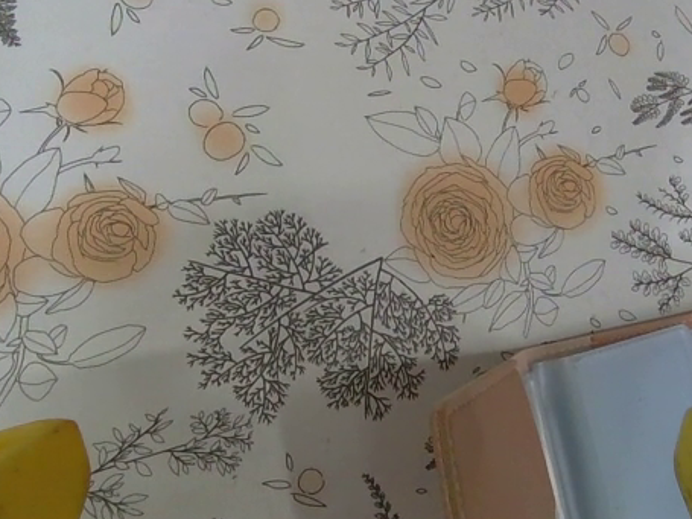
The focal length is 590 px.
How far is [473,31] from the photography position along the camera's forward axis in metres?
0.202

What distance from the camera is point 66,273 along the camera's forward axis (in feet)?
0.539

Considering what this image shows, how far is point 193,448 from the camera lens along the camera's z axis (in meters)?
0.167

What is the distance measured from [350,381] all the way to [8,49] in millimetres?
137

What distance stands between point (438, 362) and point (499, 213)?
0.053 metres

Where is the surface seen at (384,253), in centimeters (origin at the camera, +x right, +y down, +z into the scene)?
(1.2, -0.2, 18.5)

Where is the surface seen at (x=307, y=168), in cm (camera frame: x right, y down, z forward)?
(-1.2, -2.8, 18.3)

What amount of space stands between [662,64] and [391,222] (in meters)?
0.129

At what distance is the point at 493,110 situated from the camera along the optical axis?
0.655ft

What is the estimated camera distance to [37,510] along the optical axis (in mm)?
87

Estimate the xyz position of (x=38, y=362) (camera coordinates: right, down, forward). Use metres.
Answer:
(-0.081, 0.027, 0.160)

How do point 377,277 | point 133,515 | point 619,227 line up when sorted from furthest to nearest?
point 619,227, point 377,277, point 133,515

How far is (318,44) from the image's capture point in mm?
188

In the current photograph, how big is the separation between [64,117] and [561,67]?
0.166 metres

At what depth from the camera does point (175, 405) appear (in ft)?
0.547

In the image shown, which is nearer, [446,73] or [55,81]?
[55,81]

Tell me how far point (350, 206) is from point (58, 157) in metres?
0.085

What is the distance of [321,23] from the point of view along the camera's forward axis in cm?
18.9

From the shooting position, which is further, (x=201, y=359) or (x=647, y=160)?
(x=647, y=160)

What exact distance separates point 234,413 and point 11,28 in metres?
0.127

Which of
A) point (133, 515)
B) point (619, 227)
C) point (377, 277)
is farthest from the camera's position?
point (619, 227)

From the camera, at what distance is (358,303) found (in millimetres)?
181

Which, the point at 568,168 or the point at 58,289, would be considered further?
the point at 568,168
